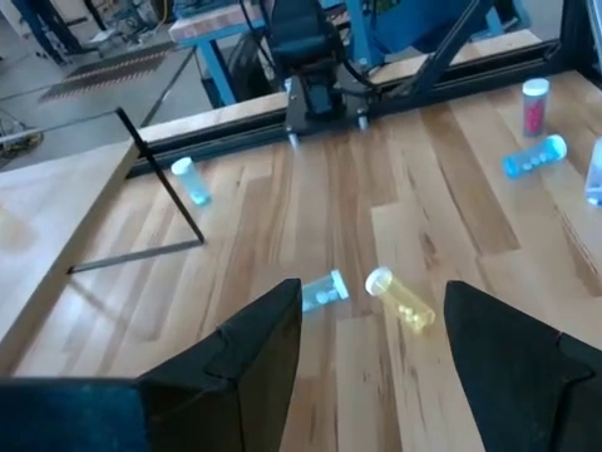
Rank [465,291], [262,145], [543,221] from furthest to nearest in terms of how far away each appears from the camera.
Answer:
[262,145] → [543,221] → [465,291]

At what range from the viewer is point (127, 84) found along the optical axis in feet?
13.164

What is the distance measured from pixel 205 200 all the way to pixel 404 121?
30.1 cm

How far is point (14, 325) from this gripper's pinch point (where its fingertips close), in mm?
245

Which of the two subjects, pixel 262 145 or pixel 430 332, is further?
pixel 262 145

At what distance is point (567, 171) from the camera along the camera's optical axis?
0.398 metres

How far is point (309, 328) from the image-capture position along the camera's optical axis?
14.35 inches

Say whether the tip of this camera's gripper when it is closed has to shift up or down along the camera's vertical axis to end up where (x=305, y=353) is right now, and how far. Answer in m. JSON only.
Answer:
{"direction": "down", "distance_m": 0.088}

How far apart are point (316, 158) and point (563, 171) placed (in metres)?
0.307

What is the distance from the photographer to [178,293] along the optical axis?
455mm

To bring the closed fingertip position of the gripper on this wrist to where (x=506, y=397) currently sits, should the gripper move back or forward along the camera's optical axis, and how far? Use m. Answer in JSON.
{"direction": "back", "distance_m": 0.036}

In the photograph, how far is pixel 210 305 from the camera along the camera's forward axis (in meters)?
0.425

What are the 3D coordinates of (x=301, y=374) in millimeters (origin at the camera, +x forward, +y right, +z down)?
(333, 1, 122)

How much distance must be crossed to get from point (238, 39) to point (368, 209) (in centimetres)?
180.5

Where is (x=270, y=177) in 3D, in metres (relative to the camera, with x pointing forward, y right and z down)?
(0.570, -0.041, -0.067)

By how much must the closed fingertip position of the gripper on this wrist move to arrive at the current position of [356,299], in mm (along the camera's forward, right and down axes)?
(263, 30, 47)

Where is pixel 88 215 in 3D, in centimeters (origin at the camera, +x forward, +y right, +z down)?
(33.3, -16.4, -0.8)

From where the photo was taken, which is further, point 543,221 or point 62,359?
point 62,359

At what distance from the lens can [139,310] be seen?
45.2 centimetres

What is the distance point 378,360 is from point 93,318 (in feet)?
1.064

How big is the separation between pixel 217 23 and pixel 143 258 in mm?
1263

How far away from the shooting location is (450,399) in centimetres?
27.8

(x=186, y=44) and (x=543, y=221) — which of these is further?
(x=186, y=44)

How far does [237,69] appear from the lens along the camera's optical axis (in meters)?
1.865

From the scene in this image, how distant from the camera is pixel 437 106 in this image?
0.574 meters

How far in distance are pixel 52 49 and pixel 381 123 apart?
590.8 centimetres

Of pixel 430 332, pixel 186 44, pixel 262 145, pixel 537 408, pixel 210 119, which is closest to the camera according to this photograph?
pixel 537 408
